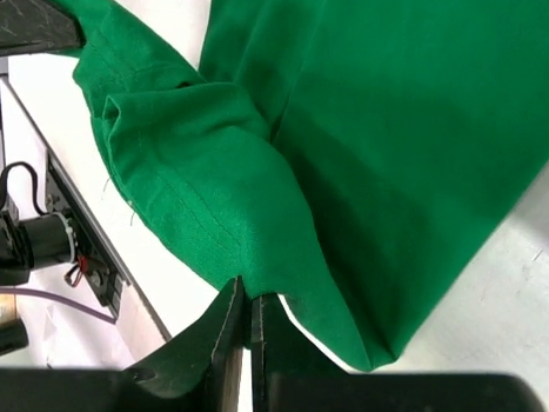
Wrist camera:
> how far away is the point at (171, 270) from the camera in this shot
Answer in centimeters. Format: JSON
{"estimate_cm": 41.0}
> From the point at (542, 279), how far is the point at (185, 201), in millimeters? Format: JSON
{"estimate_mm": 141}
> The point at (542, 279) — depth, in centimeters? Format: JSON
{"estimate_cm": 17.7}
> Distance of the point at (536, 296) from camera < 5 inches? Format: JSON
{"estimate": false}
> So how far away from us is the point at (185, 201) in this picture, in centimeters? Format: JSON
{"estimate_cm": 17.4}
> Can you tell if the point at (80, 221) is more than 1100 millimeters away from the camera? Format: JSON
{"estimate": false}
